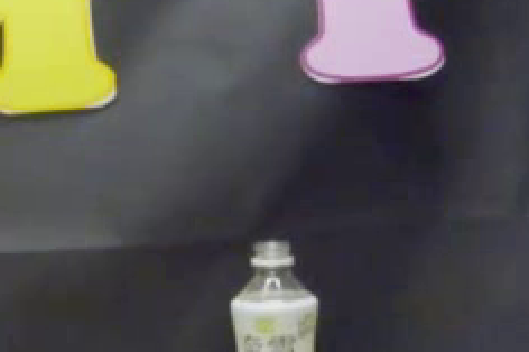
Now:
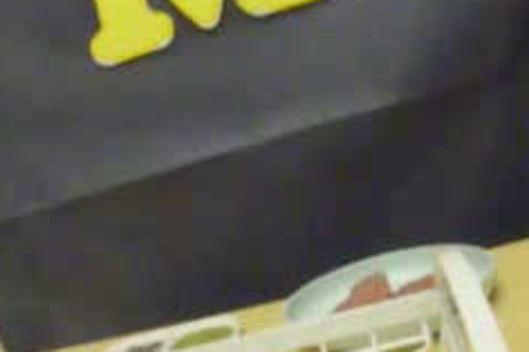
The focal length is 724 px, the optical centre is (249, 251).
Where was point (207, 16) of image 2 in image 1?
out of view
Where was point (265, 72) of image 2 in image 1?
out of view
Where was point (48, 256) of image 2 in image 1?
out of view
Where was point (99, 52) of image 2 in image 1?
out of view
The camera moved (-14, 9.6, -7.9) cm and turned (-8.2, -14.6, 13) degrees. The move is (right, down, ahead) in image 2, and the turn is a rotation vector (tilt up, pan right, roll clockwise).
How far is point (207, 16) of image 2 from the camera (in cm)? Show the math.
Match in image 1: out of view, so can't triangulate
Depth ~ 86.2 cm
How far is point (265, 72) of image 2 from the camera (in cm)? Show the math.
Match in image 1: out of view, so can't triangulate
Depth ~ 86.0 cm
